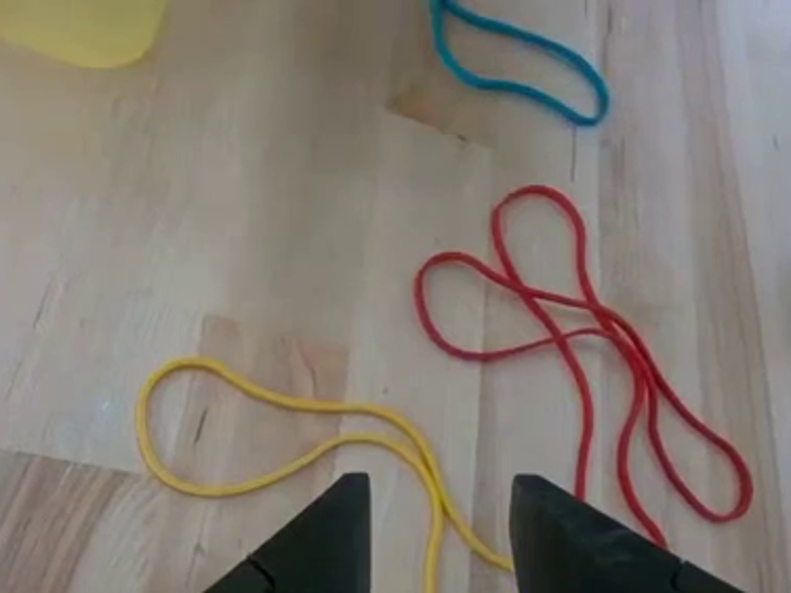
The axial distance from the jaws to the translucent yellow bin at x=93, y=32 is 13.5 centimeters.
On the wrist cam picture, the translucent yellow bin is away from where the fingers aim, vertically, by 8.6 centimeters up.
The TCP must translate sideways to align with the translucent yellow bin, by 9.9 centimeters left.
